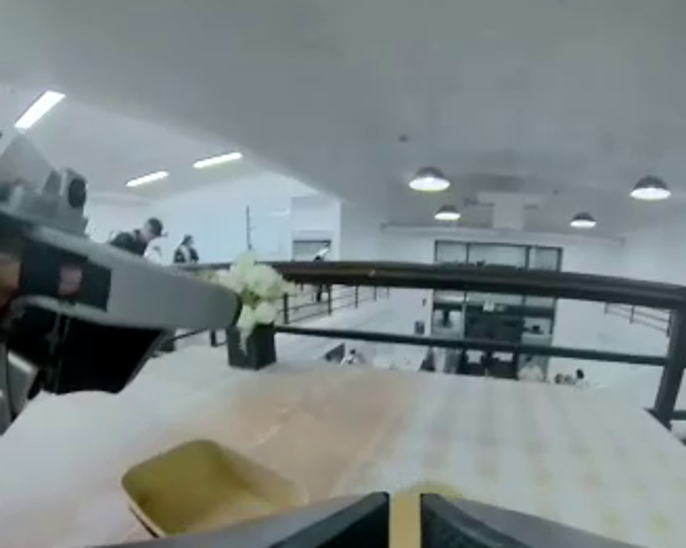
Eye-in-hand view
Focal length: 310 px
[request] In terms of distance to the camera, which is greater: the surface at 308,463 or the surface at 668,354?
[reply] the surface at 668,354
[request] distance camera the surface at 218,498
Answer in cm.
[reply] 27 centimetres
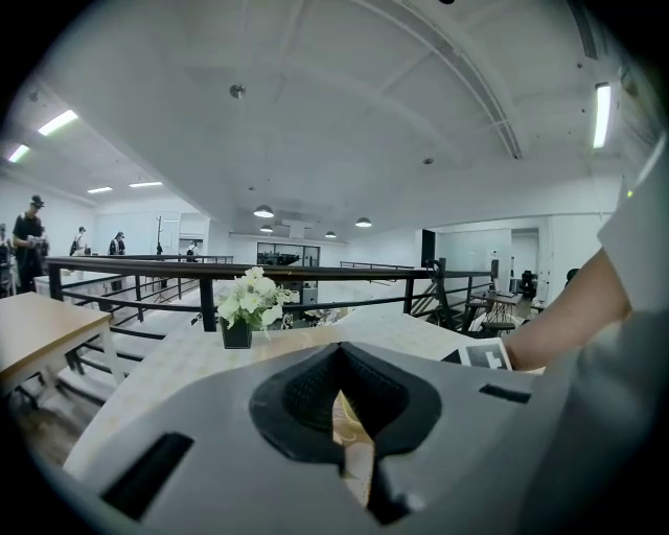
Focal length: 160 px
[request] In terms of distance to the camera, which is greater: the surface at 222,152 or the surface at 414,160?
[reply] the surface at 414,160
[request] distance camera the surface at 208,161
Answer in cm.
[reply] 231 centimetres
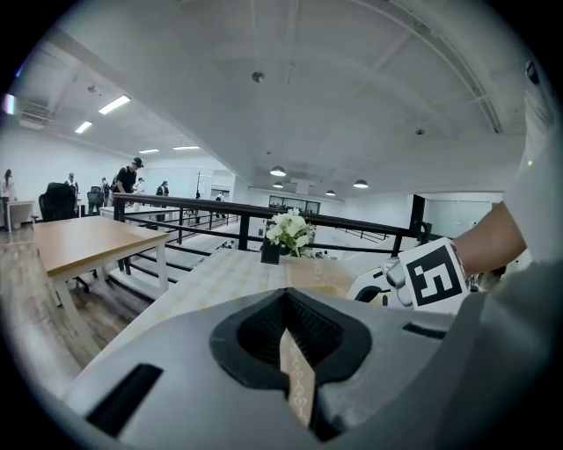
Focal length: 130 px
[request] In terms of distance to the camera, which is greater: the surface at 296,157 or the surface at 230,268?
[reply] the surface at 296,157
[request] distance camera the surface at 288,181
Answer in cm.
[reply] 638 centimetres
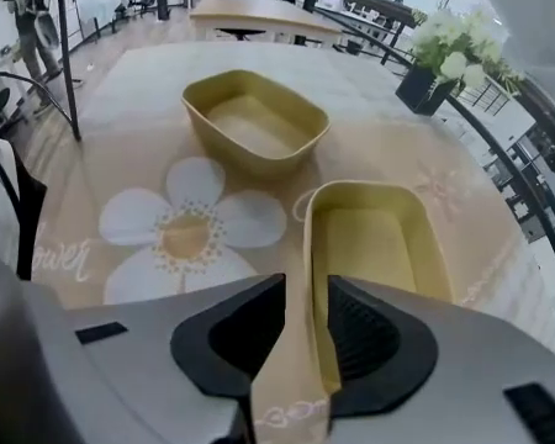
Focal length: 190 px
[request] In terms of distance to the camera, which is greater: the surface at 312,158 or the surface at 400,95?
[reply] the surface at 400,95
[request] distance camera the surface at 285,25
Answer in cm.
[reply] 60 centimetres
